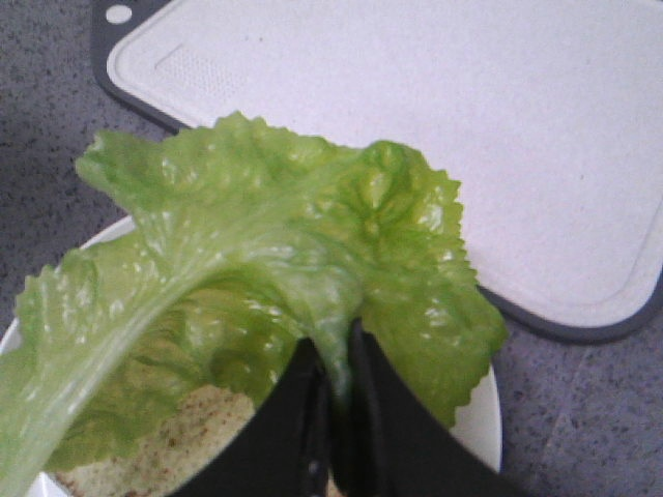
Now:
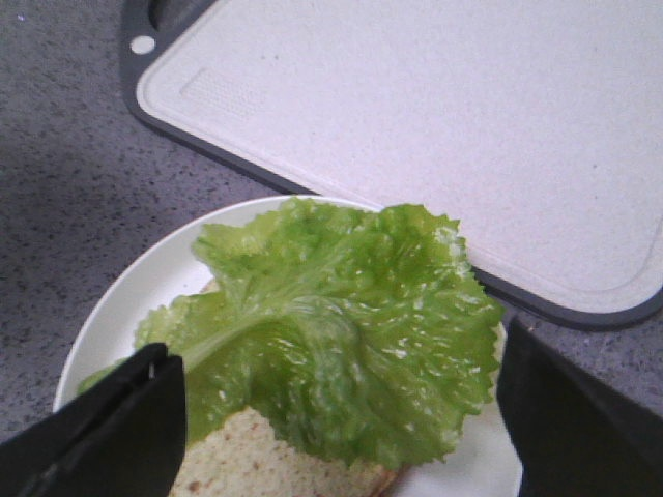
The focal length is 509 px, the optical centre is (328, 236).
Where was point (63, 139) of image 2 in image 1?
[22, 105]
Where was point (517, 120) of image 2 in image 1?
[506, 125]
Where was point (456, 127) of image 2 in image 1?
[443, 127]
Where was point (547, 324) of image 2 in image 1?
[526, 334]
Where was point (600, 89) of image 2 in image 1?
[590, 101]
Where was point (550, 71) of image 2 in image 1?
[541, 79]
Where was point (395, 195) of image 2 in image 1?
hidden
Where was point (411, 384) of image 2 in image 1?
hidden
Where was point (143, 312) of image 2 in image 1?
moved
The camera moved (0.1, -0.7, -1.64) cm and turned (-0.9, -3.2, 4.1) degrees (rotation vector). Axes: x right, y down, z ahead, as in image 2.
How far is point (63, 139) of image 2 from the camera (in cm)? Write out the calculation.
Same point in image 1: (22, 105)
Lens distortion: small
Without the rotation = (22, 105) rotated by (0.9, 3.2, -4.1) degrees = (50, 121)
Shift in y = 121 - 139 = -18 px
Pixels from centre = 121 - 236 = -115 px
Depth = (focal length * move down - pixels from centre * move ahead) / shift = (509 * (-0.7) - (-115) * (-1.64)) / (-18) = (-356.3 - 188.6) / (-18) = -544.9 / (-18) = 30.3 cm
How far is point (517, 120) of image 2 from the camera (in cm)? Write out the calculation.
Same point in image 1: (506, 125)
Lens distortion: small
Without the rotation = (506, 125) rotated by (0.9, 3.2, -4.1) degrees = (530, 100)
Shift in y = 100 - 120 = -20 px
Pixels from centre = 100 - 236 = -136 px
Depth = (focal length * move down - pixels from centre * move ahead) / shift = (509 * (-0.7) - (-136) * (-1.64)) / (-20) = (-356.3 - 223.04) / (-20) = -579.34 / (-20) = 29.0 cm
